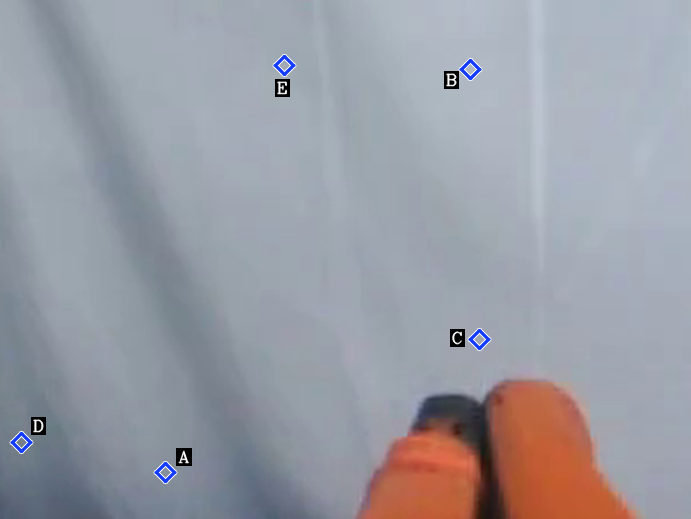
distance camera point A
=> 39.4 inches
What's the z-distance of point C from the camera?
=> 31.9 inches
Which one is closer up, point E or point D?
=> point E
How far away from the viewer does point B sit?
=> 29.5 inches
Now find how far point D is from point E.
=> 18.4 inches
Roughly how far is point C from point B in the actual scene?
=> 7.7 inches
